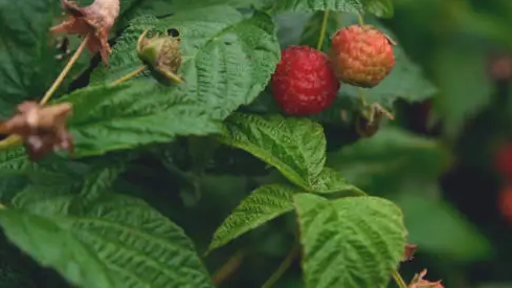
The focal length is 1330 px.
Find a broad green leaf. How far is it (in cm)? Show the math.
Location: (208, 56)
Edge pixels: (114, 51), (277, 60)
Apparent size = sqrt((277 - 114)^2 + (60 - 51)^2) = 163 px
Physical size ≈ 4.1 cm
Distance from the camera = focal length * physical size / apparent size = 1330 * 4.1 / 163 = 33.5 cm
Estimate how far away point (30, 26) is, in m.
0.358
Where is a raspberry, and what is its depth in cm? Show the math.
Location: (304, 82)
Edge pixels: (297, 46), (309, 113)
Apparent size = sqrt((309 - 297)^2 + (113 - 46)^2) = 68 px
Physical size ≈ 1.8 cm
Distance from the camera = focal length * physical size / apparent size = 1330 * 1.8 / 68 = 35.2 cm
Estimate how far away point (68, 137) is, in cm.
29.3
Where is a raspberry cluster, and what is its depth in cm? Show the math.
Location: (327, 71)
Edge pixels: (273, 95), (393, 42)
Apparent size = sqrt((393 - 273)^2 + (95 - 42)^2) = 131 px
Physical size ≈ 3.3 cm
Distance from the camera = focal length * physical size / apparent size = 1330 * 3.3 / 131 = 33.5 cm
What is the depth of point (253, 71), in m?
0.326
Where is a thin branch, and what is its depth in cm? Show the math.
Location: (64, 71)
Edge pixels: (41, 105), (88, 37)
Apparent size = sqrt((88 - 41)^2 + (105 - 37)^2) = 83 px
Physical size ≈ 2.0 cm
Distance from the camera = focal length * physical size / apparent size = 1330 * 2.0 / 83 = 32.0 cm
